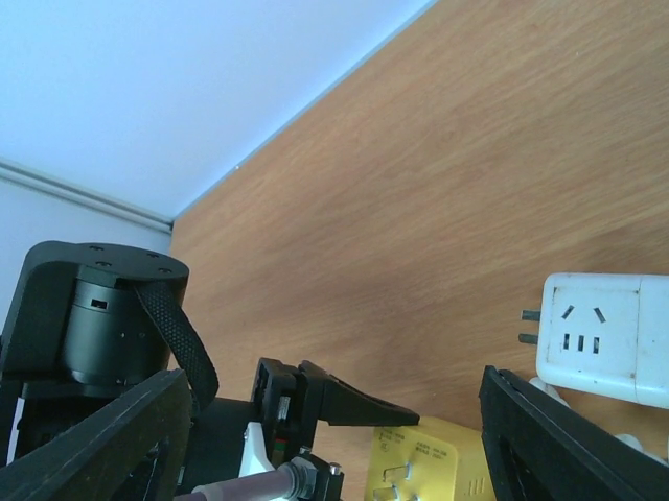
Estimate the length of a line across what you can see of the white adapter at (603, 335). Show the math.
Physical span ~ 5.6 cm
Endpoints: (602, 394), (605, 273)
Span in pixels = sqrt((605 - 602)**2 + (394 - 273)**2) = 121 px
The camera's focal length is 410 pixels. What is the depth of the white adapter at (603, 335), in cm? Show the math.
Depth = focal length * physical span / span in pixels = 410 * 5.6 / 121 = 19.0 cm
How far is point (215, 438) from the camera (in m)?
0.201
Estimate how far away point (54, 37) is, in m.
0.494
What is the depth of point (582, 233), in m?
0.261
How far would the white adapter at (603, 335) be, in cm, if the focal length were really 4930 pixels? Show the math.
Depth = focal length * physical span / span in pixels = 4930 * 5.6 / 121 = 228.2 cm
